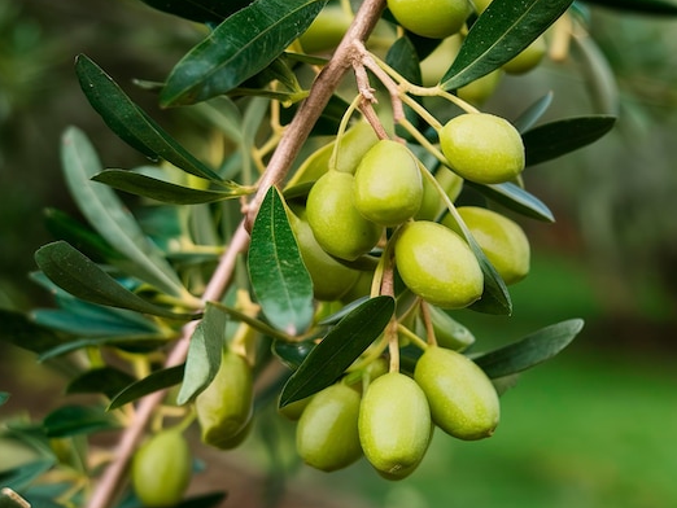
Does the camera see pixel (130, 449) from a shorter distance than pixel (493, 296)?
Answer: No.
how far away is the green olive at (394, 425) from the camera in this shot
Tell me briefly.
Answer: 0.318 metres or so.
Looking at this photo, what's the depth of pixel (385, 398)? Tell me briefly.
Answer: Approximately 0.322 metres.
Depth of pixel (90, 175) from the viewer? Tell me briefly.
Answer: It's roughly 0.415 metres from the lens.
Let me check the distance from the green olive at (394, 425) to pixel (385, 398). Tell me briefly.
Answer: That's roughly 0.007 metres.
